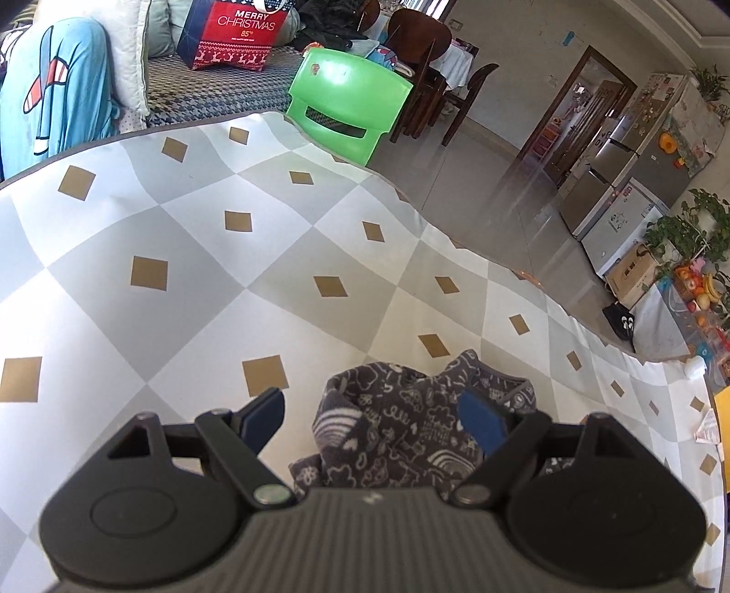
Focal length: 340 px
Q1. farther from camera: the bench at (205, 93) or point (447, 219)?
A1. My answer is point (447, 219).

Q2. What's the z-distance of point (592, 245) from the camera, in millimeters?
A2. Looks like 2142 millimeters.

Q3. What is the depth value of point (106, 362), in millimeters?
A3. Looks like 232 millimeters.

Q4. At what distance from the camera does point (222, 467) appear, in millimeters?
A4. That's 69 millimeters.

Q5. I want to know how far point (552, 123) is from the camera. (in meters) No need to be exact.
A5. Maybe 3.62 meters.

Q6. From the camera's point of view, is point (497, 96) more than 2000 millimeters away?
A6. Yes.

